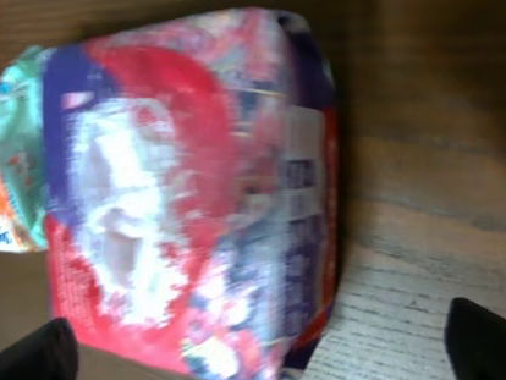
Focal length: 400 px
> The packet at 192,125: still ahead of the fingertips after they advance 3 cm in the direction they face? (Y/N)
Y
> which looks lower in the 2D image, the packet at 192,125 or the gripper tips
the gripper tips
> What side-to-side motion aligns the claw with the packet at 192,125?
left by 1.8 cm
